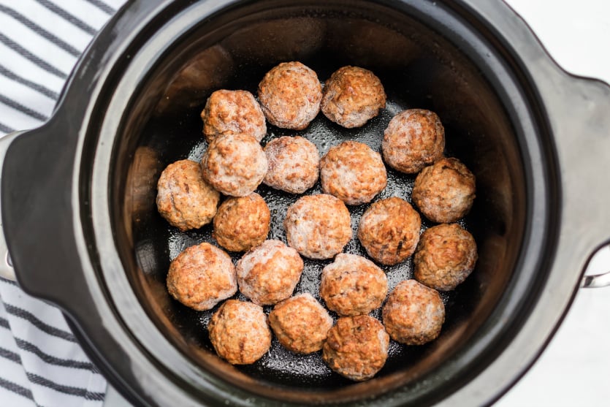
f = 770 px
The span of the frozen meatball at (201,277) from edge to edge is 3 centimetres.
